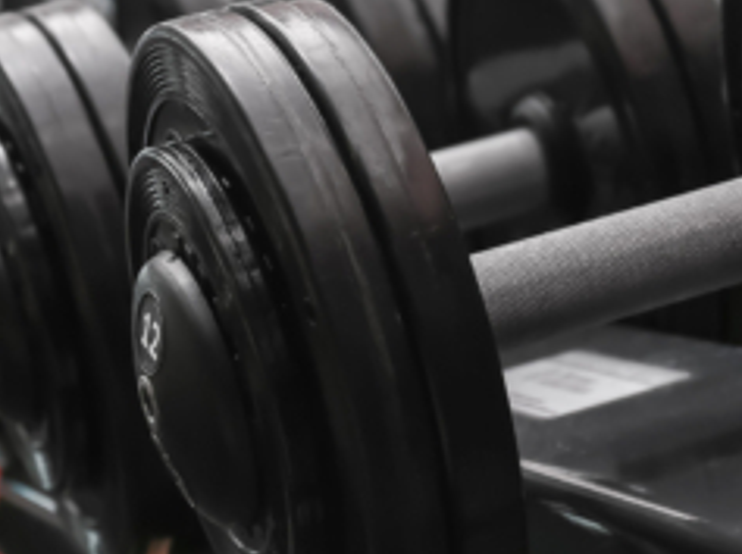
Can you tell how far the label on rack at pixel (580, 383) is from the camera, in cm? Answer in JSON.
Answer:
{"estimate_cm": 86.7}
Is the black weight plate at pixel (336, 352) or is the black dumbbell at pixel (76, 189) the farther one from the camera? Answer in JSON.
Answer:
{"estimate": "black dumbbell"}
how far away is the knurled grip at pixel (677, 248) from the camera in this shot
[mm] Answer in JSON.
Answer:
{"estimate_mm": 775}
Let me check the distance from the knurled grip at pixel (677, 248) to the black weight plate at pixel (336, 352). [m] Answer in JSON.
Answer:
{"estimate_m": 0.146}
